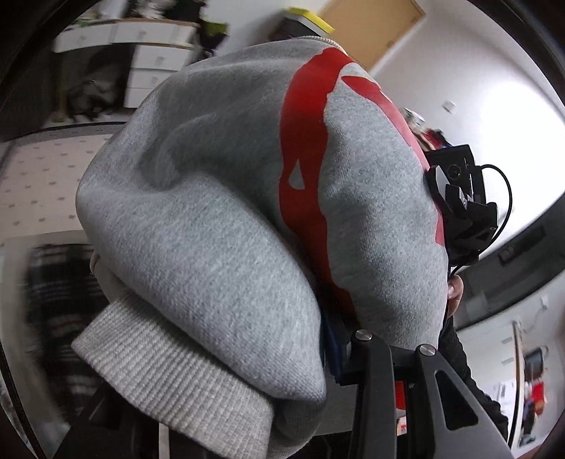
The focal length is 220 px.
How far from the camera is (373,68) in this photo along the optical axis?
1757 millimetres

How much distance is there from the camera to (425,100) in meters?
1.399

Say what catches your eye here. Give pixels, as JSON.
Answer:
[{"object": "ribbed cuff", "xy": [169, 381]}, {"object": "wooden door", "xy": [373, 28]}]

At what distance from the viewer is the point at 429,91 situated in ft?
4.376

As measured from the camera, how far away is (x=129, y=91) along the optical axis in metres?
0.934

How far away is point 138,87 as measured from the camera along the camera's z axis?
3.091 ft

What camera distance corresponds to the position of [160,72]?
92.1cm

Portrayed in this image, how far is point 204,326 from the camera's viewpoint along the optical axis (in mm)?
60
